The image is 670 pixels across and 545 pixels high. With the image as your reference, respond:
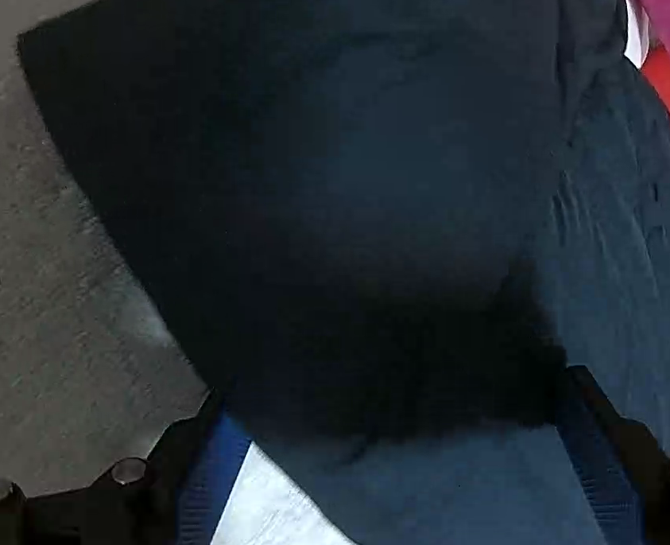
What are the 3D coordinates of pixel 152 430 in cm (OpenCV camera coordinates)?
(-4.2, 3.6, 10.2)

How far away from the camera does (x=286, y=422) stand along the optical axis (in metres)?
0.108

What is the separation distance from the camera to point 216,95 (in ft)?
0.327

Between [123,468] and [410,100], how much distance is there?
0.339 feet

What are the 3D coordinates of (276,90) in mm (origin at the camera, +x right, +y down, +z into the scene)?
(-14, -40, 104)

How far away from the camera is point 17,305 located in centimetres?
8.4

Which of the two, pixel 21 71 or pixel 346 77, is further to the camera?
pixel 346 77

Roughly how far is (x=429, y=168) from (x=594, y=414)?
69mm

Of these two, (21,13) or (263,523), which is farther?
(263,523)

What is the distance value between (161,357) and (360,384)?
0.046 meters

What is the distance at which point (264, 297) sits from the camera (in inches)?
4.12

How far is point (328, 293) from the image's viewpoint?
10.8 cm

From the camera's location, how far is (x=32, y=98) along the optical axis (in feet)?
0.284

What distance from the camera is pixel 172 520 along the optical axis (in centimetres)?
7.0

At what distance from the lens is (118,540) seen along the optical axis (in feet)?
0.198

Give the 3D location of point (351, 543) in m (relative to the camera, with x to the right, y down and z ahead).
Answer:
(0.003, 0.085, 0.136)

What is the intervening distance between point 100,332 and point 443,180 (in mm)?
87

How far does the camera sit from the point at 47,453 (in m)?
0.084

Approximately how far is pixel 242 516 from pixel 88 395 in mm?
51

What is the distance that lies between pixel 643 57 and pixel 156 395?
584mm
